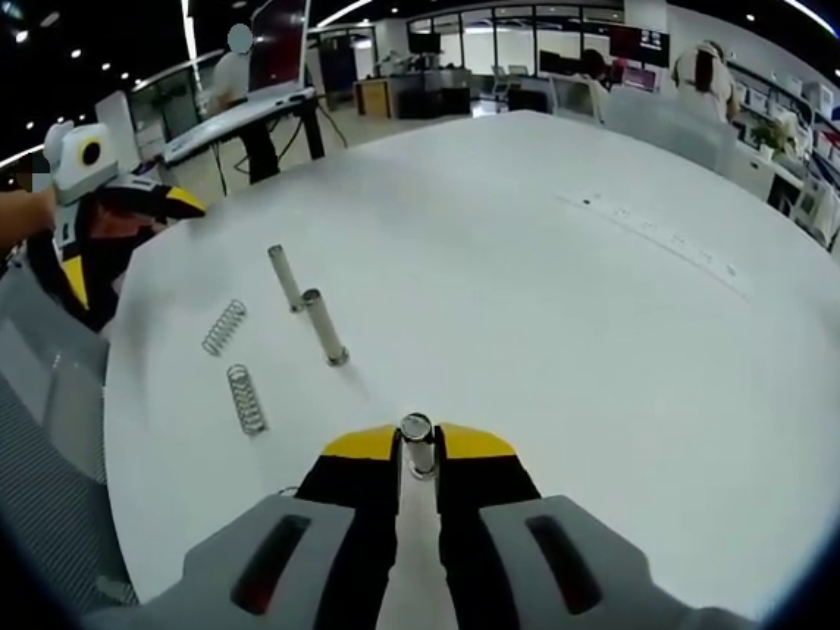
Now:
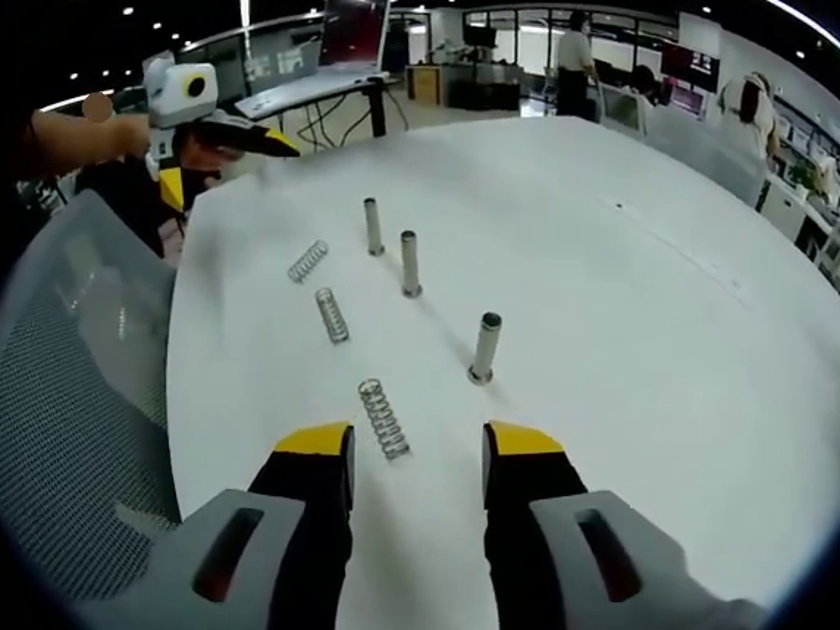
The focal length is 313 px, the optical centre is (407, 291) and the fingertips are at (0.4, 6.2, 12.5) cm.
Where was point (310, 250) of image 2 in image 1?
[225, 314]
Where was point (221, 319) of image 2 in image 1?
[147, 400]
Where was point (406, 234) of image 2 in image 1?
[309, 294]
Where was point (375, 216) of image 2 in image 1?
[285, 266]
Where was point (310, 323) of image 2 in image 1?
[225, 409]
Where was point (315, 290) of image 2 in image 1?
[227, 366]
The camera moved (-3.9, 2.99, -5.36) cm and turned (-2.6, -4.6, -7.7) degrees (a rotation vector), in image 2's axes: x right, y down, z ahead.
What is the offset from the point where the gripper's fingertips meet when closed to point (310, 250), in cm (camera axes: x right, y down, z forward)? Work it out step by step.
Match in image 1: (225, 314)
Lens distortion: too large to triangulate
Estimated depth ≈ 30.2 cm
Right of the camera ≈ -9.7 cm
Down from the camera ≈ -4.2 cm
Offset = (right, down, depth) - fingertips = (-9.7, -4.2, 30.2) - (0.4, 6.2, 12.5) = (-10.1, -10.4, 17.7) cm
Is that point where the fingertips would close? no
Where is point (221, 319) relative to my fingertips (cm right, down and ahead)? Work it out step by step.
Match in image 1: (147, 400)
Lens distortion: too large to triangulate
Estimated depth ≈ 25.5 cm
Right of the camera ≈ -17.4 cm
Down from the camera ≈ 2.6 cm
Offset = (right, down, depth) - fingertips = (-17.4, 2.6, 25.5) - (0.4, 6.2, 12.5) = (-17.8, -3.6, 13.0) cm
Is that point where the fingertips would close? no
